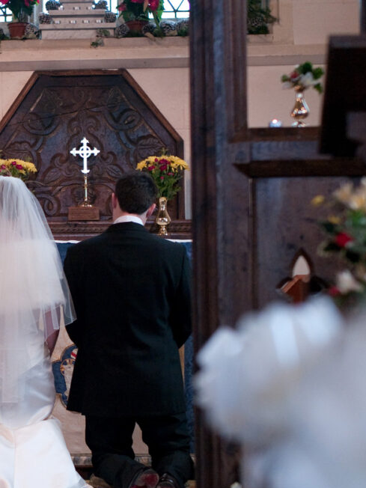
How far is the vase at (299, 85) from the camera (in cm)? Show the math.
Edges: (302, 63), (302, 125)
True size ~ 18.6 cm
Size in the image = 125 - 63 = 62 px
Focal length ~ 1740 px
Distance = focal length * true size / size in the image = 1740 * 18.6 / 62 = 522.0 cm
